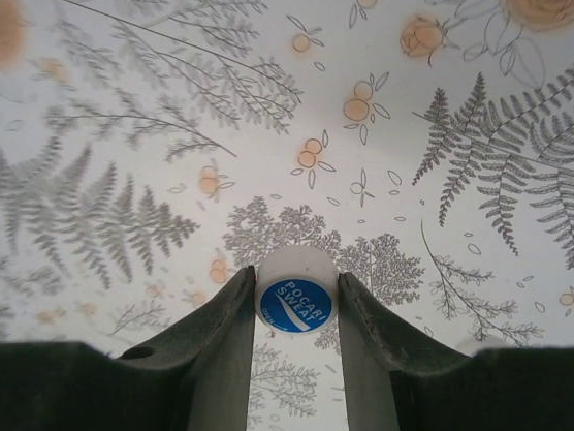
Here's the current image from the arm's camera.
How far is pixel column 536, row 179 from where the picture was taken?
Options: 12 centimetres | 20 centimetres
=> 20 centimetres
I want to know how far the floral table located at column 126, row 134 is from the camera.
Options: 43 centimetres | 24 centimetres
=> 24 centimetres
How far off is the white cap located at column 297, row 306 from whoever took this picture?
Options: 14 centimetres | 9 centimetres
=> 14 centimetres
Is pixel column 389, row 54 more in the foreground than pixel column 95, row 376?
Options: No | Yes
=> No
